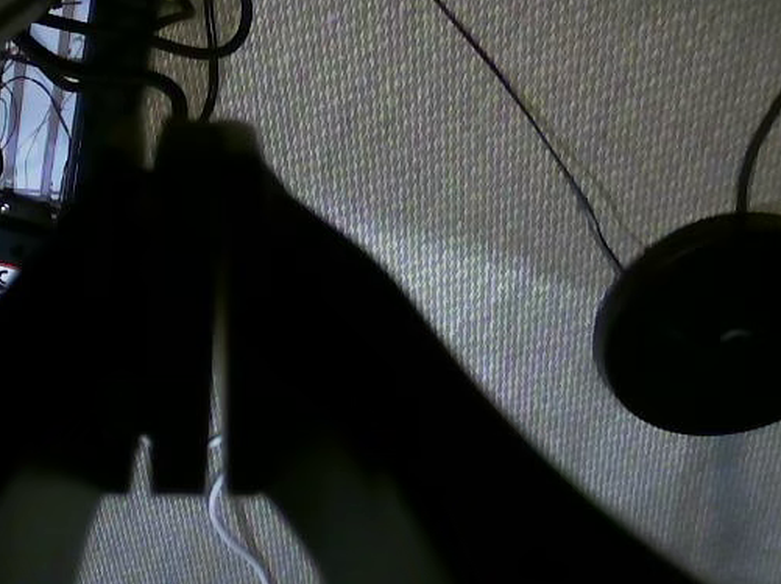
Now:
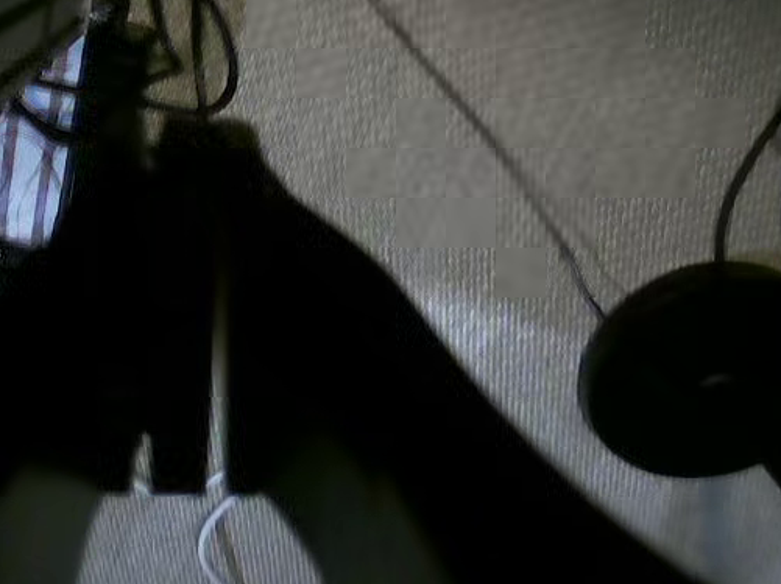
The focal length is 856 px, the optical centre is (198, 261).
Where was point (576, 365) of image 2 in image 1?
[592, 319]
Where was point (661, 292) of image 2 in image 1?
[680, 245]
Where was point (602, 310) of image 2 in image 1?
[620, 263]
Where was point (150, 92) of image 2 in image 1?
[161, 34]
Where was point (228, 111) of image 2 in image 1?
[239, 59]
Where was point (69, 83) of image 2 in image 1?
[78, 22]
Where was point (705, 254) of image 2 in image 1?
[727, 205]
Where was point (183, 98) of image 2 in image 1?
[194, 42]
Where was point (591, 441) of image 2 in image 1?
[606, 398]
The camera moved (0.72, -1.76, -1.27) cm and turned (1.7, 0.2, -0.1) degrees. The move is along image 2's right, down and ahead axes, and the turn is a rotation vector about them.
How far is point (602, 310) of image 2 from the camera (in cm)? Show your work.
Match in image 1: (620, 263)
Lens distortion: small
Corrected for the turn = (620, 263) rotated by (-1.7, -0.2, 0.1) degrees = (616, 289)
Shift in y = 289 - 310 = -21 px
Pixels from centre = 289 - 261 = 28 px
Depth = (focal length * move down - pixels from centre * move ahead) / shift = (856 * (-1.76) - 28 * (-1.27)) / (-21) = (-1506.56 - (-35.56)) / (-21) = -1471 / (-21) = 70.0 cm
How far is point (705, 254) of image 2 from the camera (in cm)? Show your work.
Match in image 1: (727, 205)
Lens distortion: small
Corrected for the turn = (727, 205) rotated by (-1.7, -0.2, 0.1) degrees = (722, 231)
Shift in y = 231 - 254 = -23 px
Pixels from centre = 231 - 261 = -30 px
Depth = (focal length * move down - pixels from centre * move ahead) / shift = (856 * (-1.76) - (-30) * (-1.27)) / (-23) = (-1506.56 - 38.1) / (-23) = -1544.66 / (-23) = 67.2 cm
